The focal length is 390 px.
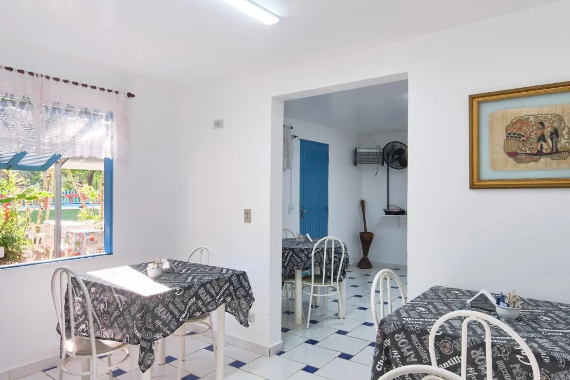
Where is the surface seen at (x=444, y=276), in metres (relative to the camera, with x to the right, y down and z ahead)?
(0.97, 0.53, 2.40)

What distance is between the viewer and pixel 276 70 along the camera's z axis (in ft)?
10.5

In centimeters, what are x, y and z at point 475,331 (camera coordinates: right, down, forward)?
(75, 56, 156)

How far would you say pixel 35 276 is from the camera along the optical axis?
9.19 feet

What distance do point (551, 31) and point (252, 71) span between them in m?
2.03

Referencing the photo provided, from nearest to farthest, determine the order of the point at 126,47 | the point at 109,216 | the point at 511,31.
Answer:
the point at 511,31 < the point at 126,47 < the point at 109,216

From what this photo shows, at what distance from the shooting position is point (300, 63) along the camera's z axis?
3.07 metres

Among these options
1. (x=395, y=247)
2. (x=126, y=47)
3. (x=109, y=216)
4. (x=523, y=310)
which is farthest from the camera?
(x=395, y=247)

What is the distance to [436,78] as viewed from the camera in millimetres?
2470

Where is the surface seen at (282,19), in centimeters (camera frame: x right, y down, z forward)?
(-2, -98, 226)

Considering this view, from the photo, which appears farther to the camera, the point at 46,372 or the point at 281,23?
the point at 46,372

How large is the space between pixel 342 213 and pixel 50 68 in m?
4.94

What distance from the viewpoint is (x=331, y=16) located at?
2.24 metres

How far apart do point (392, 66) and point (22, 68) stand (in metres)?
2.61

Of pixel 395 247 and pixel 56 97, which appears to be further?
pixel 395 247

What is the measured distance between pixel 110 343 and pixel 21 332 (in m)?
1.00

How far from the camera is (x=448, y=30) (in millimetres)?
2434

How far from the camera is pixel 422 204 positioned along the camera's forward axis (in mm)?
2501

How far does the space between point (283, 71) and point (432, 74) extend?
3.89ft

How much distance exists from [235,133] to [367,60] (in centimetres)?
130

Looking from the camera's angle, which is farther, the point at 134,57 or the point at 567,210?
the point at 134,57

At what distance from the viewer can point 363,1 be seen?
2.07m

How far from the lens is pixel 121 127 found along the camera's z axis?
132 inches
